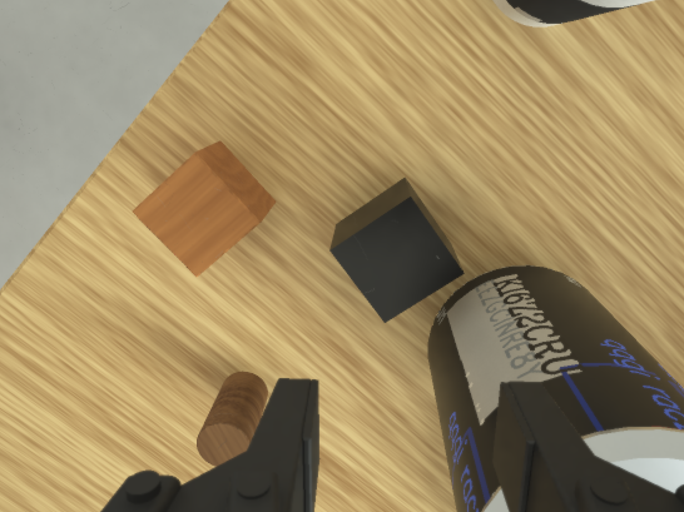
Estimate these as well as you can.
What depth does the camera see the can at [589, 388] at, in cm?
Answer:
13.1 centimeters
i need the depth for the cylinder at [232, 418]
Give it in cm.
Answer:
20.8 centimeters
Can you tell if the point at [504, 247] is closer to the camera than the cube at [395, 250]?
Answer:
No
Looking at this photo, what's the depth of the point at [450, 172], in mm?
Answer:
205 millimeters
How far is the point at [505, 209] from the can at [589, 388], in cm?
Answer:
9.3 centimeters
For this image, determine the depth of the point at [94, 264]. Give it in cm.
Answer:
22.7 centimeters
